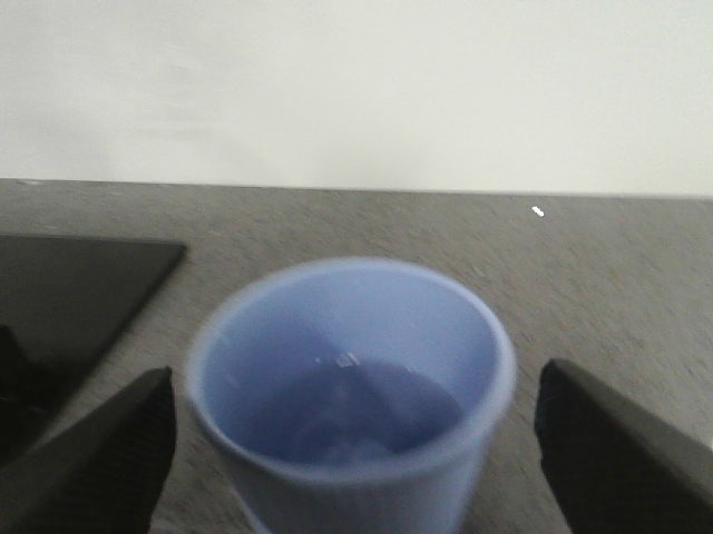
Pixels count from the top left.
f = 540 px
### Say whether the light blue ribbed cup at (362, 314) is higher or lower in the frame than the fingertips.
In the frame, the light blue ribbed cup at (362, 314) appears higher than the fingertips.

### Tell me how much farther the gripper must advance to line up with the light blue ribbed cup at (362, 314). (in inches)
2.5 in in the pointing direction.

